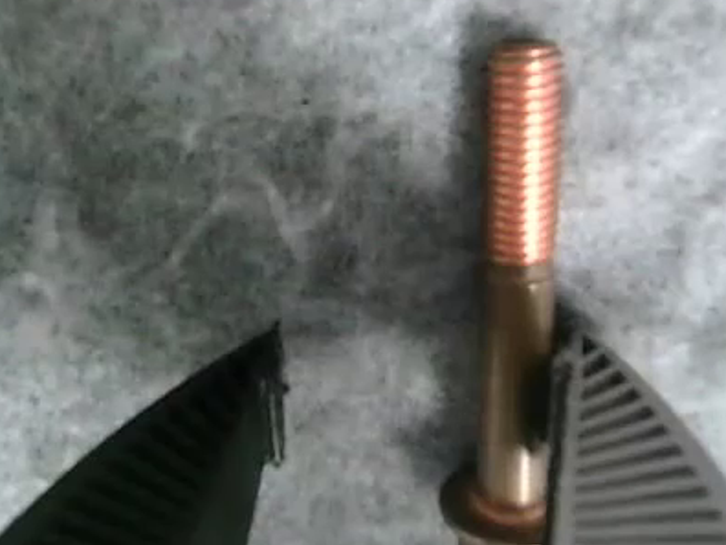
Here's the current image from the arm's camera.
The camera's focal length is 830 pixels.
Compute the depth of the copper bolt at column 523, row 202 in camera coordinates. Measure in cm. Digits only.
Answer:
10.4
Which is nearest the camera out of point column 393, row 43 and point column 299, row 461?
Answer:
point column 393, row 43
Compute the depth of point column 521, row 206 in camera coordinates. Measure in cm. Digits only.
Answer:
10.4
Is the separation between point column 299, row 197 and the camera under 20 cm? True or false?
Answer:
True.
